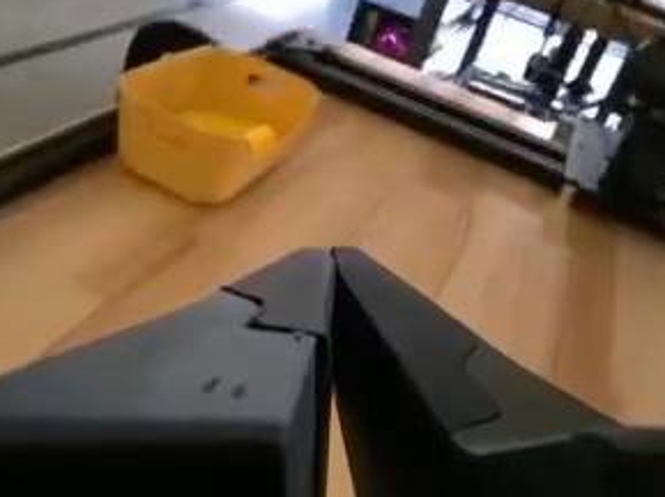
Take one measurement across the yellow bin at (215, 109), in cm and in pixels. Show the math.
True span ≈ 12.2 cm
Edge pixels: (120, 81), (279, 155)
Apparent span = √((279 - 120)² + (155 - 81)²) = 175 px
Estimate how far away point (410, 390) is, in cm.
6.6
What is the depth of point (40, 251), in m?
0.41
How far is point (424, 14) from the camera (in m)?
1.99
